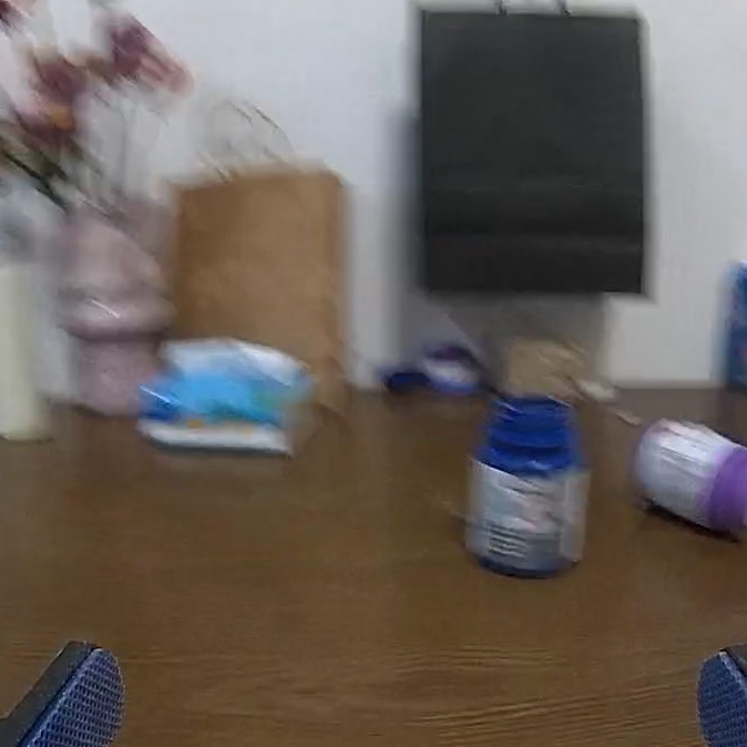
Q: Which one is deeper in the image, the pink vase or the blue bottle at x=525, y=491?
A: the pink vase
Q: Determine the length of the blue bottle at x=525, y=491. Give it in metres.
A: 0.104 m
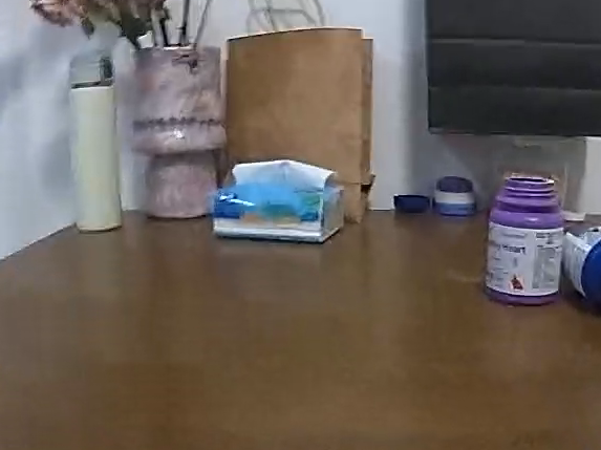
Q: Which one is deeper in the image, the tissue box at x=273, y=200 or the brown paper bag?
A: the brown paper bag
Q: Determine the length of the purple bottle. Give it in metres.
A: 0.101 m
